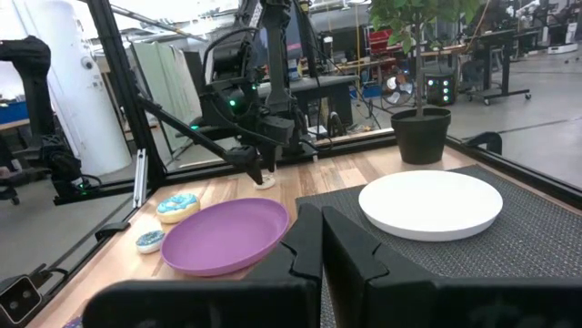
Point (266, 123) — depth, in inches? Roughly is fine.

Approximately 22 inches

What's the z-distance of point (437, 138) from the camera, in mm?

Approximately 592 millimetres

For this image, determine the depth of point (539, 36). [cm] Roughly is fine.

Approximately 368 centimetres

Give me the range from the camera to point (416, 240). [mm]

Approximately 385 millimetres

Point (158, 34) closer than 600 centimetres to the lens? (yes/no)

Yes

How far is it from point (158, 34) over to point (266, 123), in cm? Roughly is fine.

Approximately 342 centimetres

